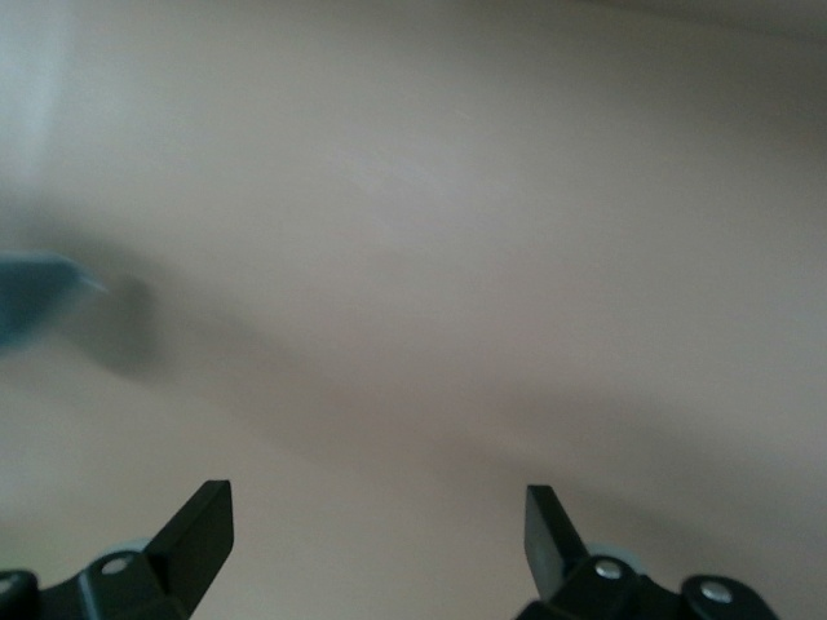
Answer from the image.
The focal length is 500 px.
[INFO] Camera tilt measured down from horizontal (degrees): 73
